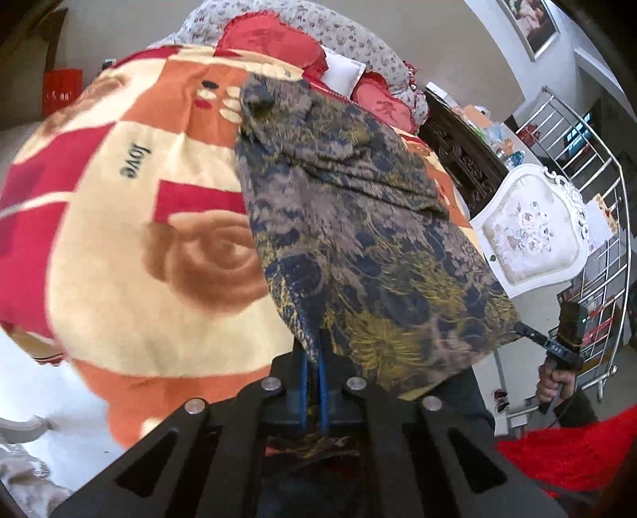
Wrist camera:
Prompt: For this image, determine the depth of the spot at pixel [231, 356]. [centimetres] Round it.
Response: It's 16 centimetres away.

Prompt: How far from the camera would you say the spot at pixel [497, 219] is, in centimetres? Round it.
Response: Roughly 74 centimetres.

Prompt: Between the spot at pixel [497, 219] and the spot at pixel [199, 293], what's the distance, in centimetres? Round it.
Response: approx 103 centimetres

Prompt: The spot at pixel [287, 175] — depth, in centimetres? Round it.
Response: About 28 centimetres from the camera.

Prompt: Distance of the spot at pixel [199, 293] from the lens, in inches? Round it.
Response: Its depth is about 7 inches.

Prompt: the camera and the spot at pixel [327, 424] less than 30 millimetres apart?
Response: no

